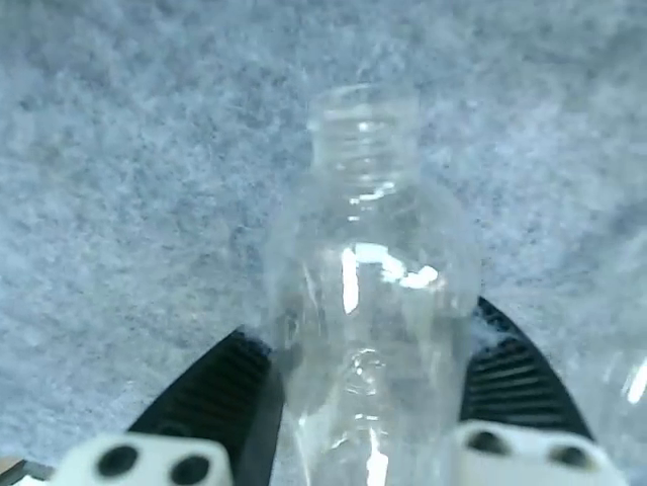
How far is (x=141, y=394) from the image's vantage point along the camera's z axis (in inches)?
6.06

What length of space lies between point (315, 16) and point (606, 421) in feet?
0.432

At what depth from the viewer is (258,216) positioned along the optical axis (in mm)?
111

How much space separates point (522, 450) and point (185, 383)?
64 mm

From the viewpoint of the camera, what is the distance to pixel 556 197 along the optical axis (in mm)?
98

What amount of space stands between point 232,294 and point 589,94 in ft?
0.309

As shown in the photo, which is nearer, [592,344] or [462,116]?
[462,116]

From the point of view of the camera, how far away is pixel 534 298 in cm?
11.2

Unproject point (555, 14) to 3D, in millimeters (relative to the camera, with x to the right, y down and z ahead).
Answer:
(41, -40, 80)

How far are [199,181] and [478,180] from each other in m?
0.063

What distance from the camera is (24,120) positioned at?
0.106 m

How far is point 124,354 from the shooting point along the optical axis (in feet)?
0.474

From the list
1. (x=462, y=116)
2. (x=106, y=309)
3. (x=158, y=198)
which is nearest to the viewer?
(x=462, y=116)

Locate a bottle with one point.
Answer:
(369, 254)

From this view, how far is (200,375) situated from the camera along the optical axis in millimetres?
98

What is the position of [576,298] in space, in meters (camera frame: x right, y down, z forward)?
(0.061, 0.014, 0.110)

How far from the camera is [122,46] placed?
0.094 metres

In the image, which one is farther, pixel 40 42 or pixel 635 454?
pixel 635 454
